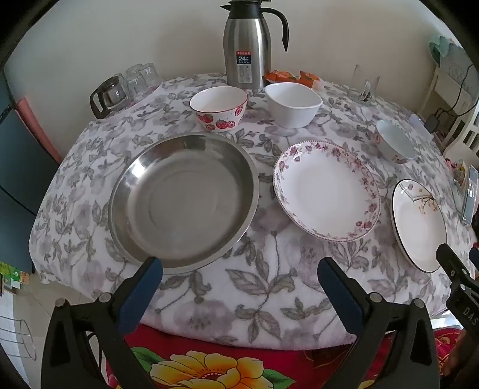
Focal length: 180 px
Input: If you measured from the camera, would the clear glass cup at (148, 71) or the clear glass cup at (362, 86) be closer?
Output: The clear glass cup at (362, 86).
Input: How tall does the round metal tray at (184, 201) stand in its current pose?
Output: 3.2 centimeters.
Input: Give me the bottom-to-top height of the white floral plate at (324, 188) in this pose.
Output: 2.0 centimeters.
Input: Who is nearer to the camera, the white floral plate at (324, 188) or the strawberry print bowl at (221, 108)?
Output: The white floral plate.
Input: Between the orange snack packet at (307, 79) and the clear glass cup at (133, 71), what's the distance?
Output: 56.4 centimeters.
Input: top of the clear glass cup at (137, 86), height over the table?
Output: 8.9 centimeters.
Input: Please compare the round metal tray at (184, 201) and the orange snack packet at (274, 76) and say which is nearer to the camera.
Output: The round metal tray.
